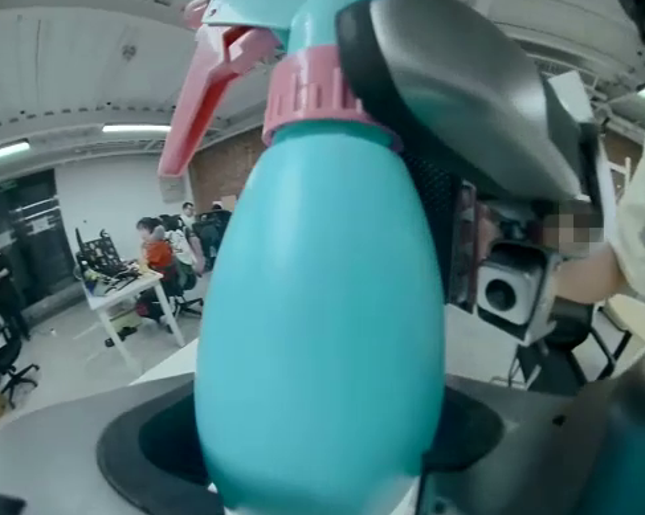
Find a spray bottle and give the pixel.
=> (322, 332)
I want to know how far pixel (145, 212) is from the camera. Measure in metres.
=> About 3.60 m.
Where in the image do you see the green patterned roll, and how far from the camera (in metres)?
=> I can't spot any green patterned roll.
